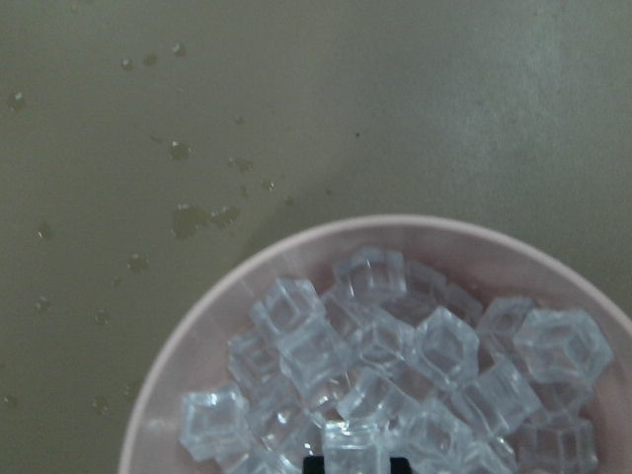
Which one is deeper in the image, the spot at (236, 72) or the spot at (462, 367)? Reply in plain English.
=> Farther: the spot at (236, 72)
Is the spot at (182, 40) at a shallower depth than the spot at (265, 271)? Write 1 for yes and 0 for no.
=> 0
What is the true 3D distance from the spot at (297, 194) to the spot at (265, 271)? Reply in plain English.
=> I'd say 0.102 meters.
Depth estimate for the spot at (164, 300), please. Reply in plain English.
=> 0.273 meters from the camera.
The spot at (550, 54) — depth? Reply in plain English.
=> 0.272 meters, roughly.
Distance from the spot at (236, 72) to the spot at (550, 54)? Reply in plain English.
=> I'd say 0.192 meters.
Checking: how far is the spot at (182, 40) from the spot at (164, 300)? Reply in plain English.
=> Best guess: 0.171 meters.
